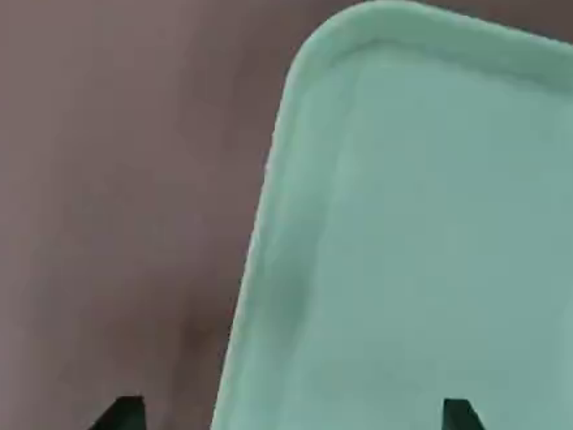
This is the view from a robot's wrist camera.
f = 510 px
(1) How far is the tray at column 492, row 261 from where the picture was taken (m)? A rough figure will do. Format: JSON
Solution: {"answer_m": 0.18}
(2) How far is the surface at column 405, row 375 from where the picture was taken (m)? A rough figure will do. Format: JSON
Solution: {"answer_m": 0.18}
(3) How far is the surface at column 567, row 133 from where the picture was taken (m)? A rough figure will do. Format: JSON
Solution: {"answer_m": 0.17}
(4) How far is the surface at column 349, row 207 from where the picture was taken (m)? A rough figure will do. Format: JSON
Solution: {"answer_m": 0.18}
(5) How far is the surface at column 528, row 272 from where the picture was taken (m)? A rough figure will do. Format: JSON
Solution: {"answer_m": 0.18}
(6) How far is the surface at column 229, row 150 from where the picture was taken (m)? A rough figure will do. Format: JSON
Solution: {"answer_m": 0.18}
